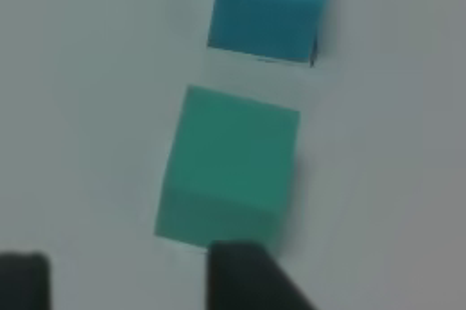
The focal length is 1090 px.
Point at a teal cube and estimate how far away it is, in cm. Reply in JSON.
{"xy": [228, 185], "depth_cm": 34.4}
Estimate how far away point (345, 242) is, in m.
0.367
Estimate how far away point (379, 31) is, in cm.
42.4
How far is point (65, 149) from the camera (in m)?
0.384
